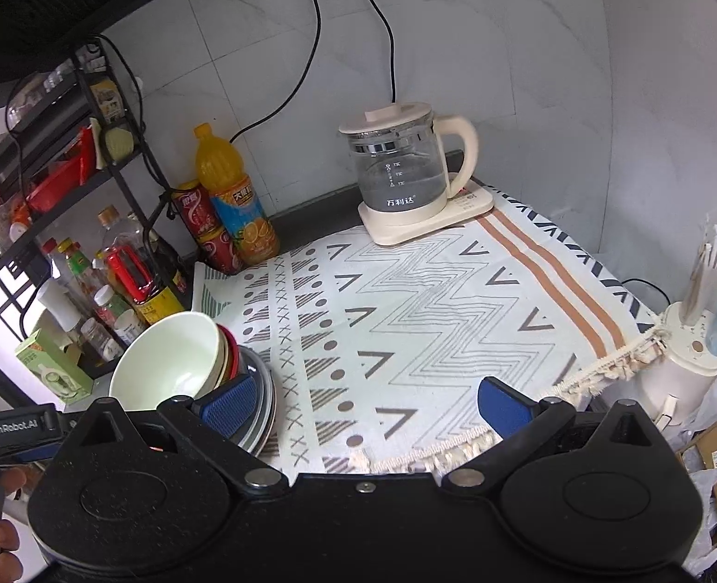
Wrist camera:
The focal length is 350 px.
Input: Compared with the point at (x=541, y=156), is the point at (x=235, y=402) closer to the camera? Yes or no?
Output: yes
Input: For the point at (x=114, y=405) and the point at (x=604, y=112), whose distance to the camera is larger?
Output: the point at (x=604, y=112)
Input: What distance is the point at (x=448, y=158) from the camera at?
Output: 67.0 centimetres
